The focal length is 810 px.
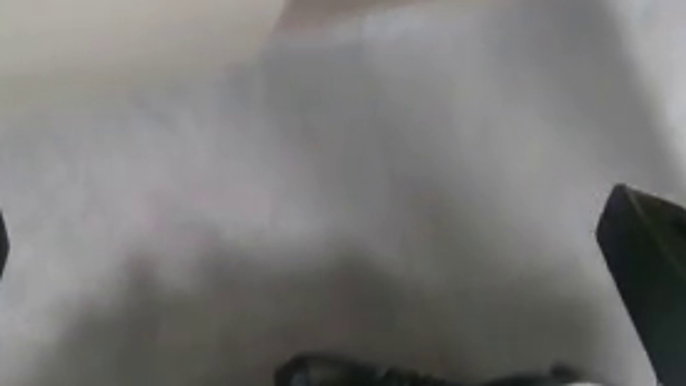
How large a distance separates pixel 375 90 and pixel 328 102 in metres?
0.045

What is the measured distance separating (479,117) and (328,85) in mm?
144

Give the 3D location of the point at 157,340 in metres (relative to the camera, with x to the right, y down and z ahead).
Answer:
(-0.159, 0.125, 0.670)

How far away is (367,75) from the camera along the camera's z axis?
738 mm

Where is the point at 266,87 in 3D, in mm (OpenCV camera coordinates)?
(-69, -91, 709)

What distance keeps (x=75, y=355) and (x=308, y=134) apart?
27.5 centimetres

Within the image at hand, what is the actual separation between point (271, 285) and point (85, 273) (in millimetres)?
159

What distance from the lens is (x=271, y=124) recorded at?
70.7 cm

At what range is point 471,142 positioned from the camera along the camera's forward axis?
0.760 meters

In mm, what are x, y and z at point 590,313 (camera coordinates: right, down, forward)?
(230, 114, 787)

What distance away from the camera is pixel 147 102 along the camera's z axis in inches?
26.67

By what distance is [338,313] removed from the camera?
0.718m

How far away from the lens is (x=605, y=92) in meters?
0.801

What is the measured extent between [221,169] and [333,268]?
13.1 cm

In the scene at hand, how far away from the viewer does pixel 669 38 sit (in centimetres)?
82.4

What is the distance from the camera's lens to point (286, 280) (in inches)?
27.73

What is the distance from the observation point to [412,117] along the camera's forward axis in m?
0.745

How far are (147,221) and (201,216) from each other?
4.7 cm
